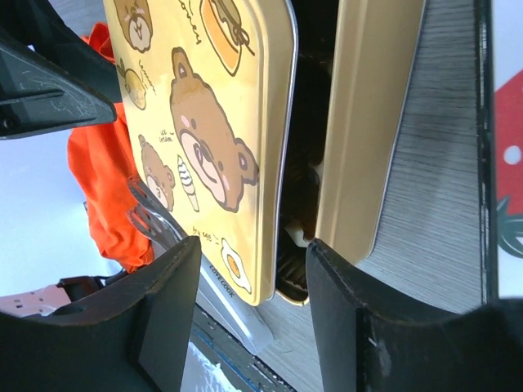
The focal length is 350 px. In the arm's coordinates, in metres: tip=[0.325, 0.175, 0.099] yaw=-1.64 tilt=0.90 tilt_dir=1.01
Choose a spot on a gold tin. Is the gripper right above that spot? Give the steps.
Gold tin: at (361, 123)
Where the gripper would land: (371, 181)
Offset right in the image ≈ 0.012 m (measured in the arm's xy plane; from this camera angle, the point appears left of the landing spot)
Offset up in the image ≈ 0.045 m
Image right, in the arm's axes = (cos(yaw), sin(yaw)) = (cos(-1.64), sin(-1.64)) = (-0.069, -0.998)
Image up, in the arm's axes = (-sin(yaw), cos(yaw)) = (0.998, -0.069)
Move = offset right × image right + offset up × image up = 0.012 × (-0.069, -0.998) + 0.045 × (0.998, -0.069) = (0.044, -0.015) m
Goal = tip + move = (0.325, 0.175) + (0.044, -0.015) = (0.369, 0.160) m
Distance to move = √(0.044² + (-0.015)²) = 0.046 m
Lined up (within 0.02 m)? 0.046 ≥ 0.02, so no
